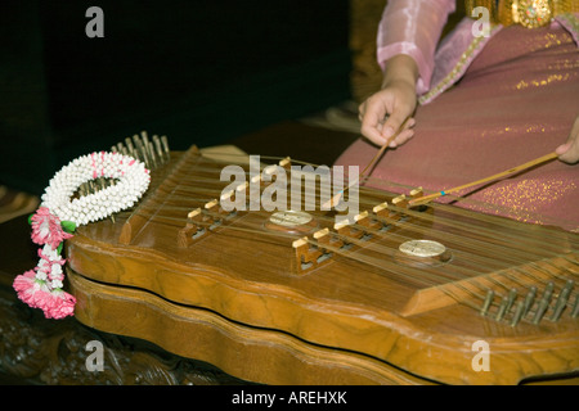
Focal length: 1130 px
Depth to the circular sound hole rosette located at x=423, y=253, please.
It's 132.5 centimetres away.
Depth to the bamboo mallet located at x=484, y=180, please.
It's 146.9 centimetres away.
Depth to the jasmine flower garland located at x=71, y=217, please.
It's 148.4 centimetres away.
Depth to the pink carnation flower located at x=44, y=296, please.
It's 147.9 centimetres away.
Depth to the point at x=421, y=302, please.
It's 122.7 centimetres away.
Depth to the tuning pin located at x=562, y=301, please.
It's 118.9 centimetres away.
